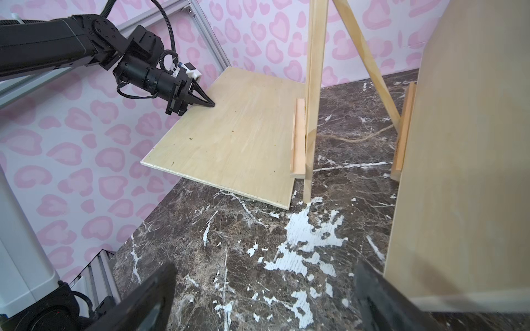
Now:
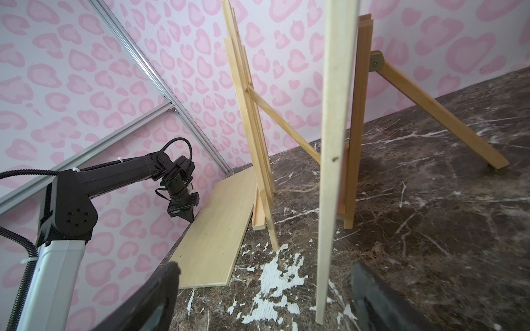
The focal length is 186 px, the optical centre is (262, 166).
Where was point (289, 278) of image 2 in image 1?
[323, 236]
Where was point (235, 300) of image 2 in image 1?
[256, 243]
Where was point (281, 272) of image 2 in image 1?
[313, 227]
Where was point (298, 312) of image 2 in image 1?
[334, 274]
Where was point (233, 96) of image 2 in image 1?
[267, 0]
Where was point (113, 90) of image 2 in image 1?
out of view
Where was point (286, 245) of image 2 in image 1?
[320, 198]
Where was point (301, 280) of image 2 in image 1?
[339, 241]
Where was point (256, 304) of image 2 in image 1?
[281, 254]
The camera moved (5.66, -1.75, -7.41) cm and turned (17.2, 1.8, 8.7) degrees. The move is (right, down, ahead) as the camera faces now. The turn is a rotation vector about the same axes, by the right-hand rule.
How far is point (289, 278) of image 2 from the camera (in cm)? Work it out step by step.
Same point in image 1: (323, 236)
Lens distortion: small, but non-square pixels can throw off triangulation
Depth by eye ≈ 31.6 cm
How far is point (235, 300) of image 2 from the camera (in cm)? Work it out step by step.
Same point in image 1: (256, 243)
Lens distortion: small, but non-square pixels can throw off triangulation
Depth by eye ≈ 34.4 cm
